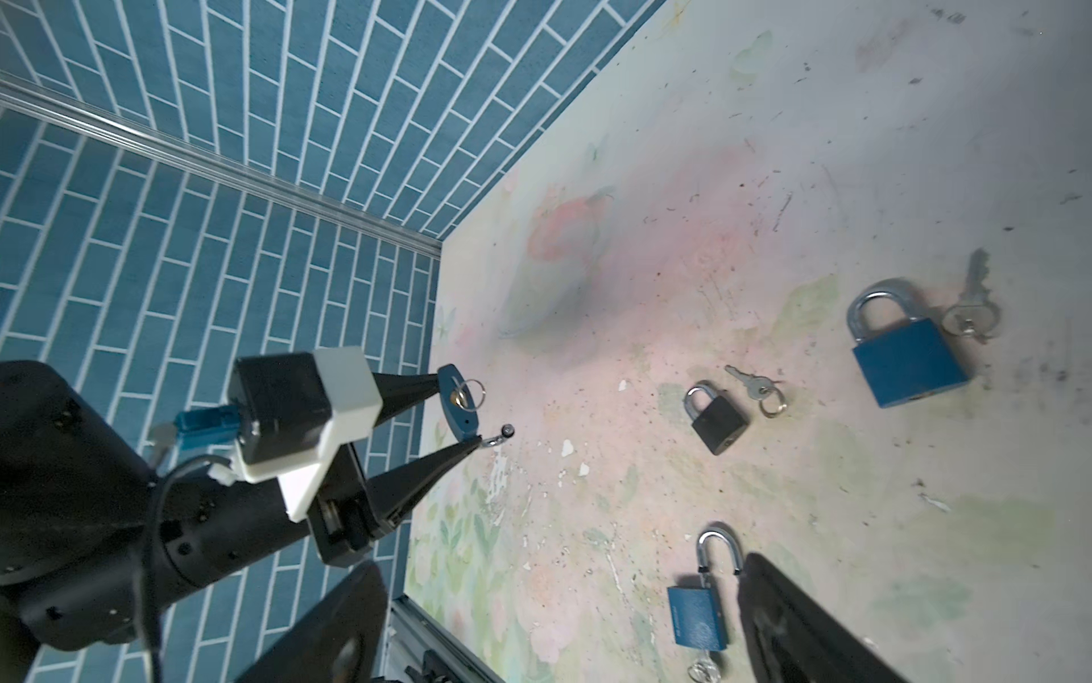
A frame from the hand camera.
(1) Please tell me the depth of the key at 972,316 as seen from the camera. I need it in centimeters.
Solution: 19.8 centimeters or so.
(2) How far would I have to move to get from the key at 972,316 to the padlock at 908,363 in a straight line in centimeters?
Solution: approx 3.6 centimeters
(3) How long is the padlock at 908,363, as best you can tell in centimeters?
Solution: I make the padlock at 908,363 about 6.5 centimeters.
